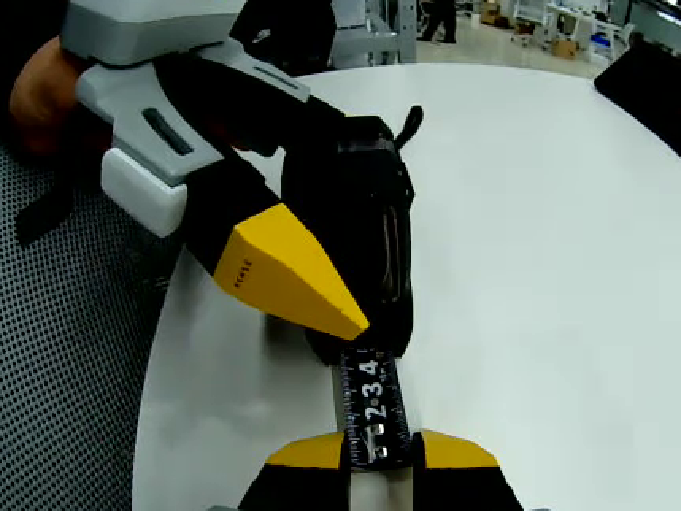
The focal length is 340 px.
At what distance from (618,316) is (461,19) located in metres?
5.386

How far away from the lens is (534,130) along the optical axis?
25.2 centimetres

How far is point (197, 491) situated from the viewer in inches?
4.38

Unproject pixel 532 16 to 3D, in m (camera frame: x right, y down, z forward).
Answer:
(2.305, -3.102, 2.951)

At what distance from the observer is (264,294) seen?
0.365ft

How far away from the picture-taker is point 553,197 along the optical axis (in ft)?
0.633

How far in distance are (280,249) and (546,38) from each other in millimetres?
4605

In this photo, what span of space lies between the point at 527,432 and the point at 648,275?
0.132m

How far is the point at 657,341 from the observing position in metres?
0.115

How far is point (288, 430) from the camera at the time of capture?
128 mm

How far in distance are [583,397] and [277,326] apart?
0.151 m

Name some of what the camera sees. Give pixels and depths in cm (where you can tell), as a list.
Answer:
- blade (369, 402): 11.3 cm
- case (356, 237): 12.2 cm
- mesh chair seat (16, 389)

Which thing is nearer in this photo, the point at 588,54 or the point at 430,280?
the point at 430,280

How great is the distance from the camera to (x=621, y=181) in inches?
7.79

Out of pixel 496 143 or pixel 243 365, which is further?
pixel 496 143

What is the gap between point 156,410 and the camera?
138 mm

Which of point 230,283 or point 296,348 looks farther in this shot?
point 296,348

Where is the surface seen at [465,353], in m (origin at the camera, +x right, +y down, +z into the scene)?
(0.055, 0.044, 0.138)
